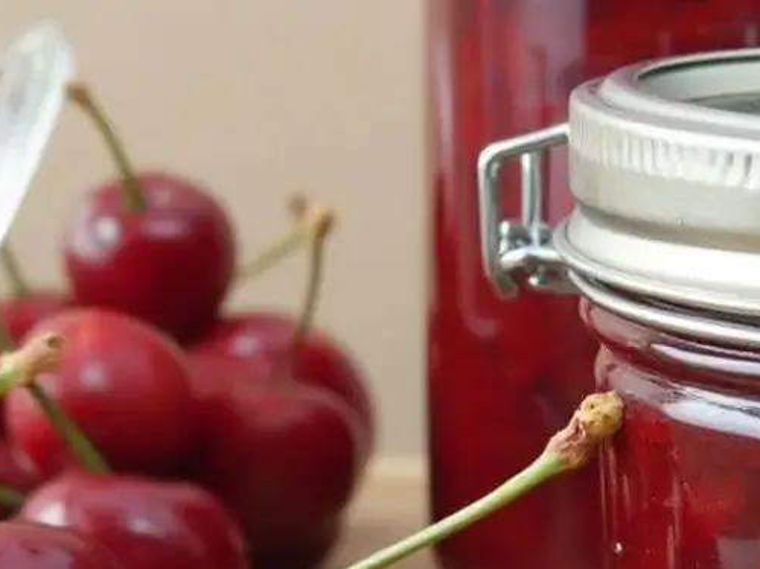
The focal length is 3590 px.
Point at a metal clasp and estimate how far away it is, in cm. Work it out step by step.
Location: (524, 230)
Opposite edges: (517, 137), (520, 289)
Apparent size = √((520 - 517)² + (289 - 137)²) = 152 px
Physical size ≈ 1.6 cm
Depth = focal length · physical size / apparent size = 3590 · 1.6 / 152 = 37.8 cm
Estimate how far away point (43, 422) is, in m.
0.430
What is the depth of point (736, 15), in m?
0.400
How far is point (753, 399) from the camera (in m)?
0.338
